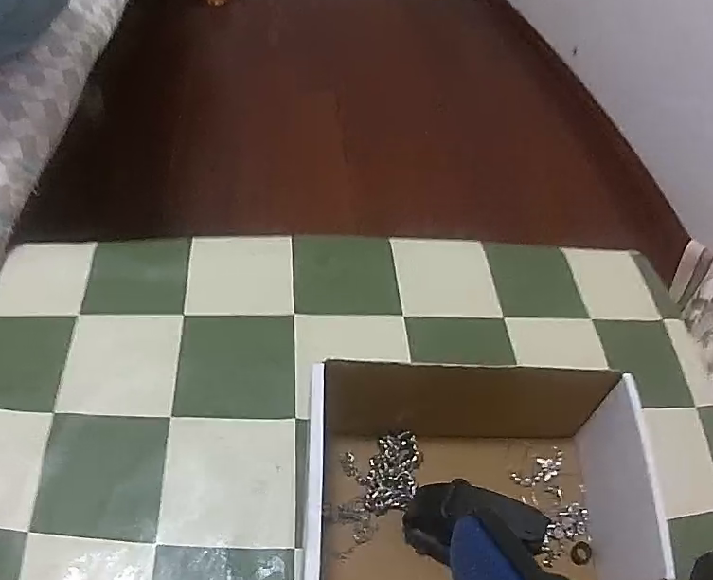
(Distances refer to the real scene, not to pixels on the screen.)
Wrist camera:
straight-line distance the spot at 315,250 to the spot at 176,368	14.2 cm
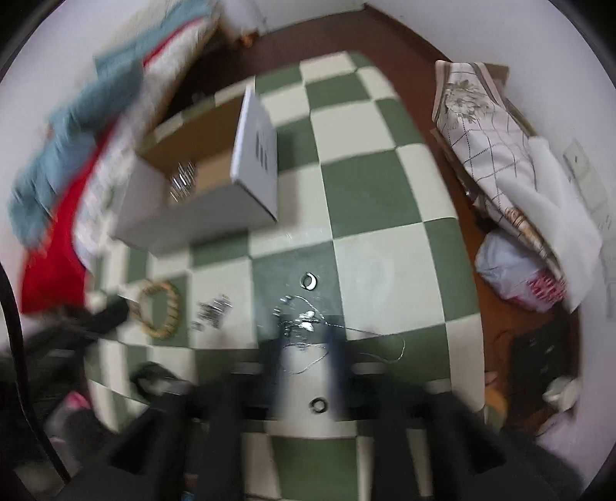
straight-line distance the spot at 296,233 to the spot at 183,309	14.3 cm
